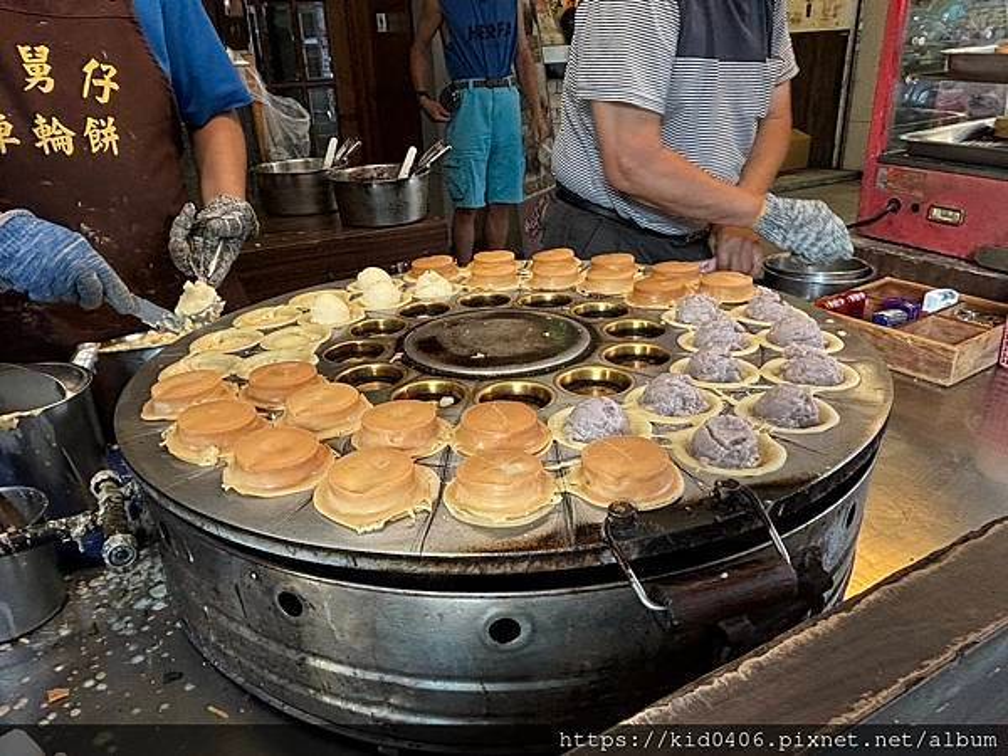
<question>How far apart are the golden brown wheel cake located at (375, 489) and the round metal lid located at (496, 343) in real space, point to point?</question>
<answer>~31.5 centimetres</answer>
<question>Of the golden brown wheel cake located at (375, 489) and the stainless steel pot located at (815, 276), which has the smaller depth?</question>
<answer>The golden brown wheel cake is closer to the camera.</answer>
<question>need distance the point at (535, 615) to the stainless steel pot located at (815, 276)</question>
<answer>Around 96.8 centimetres, point to point.</answer>
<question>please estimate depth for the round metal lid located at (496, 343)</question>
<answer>Estimated at 115.1 centimetres.</answer>
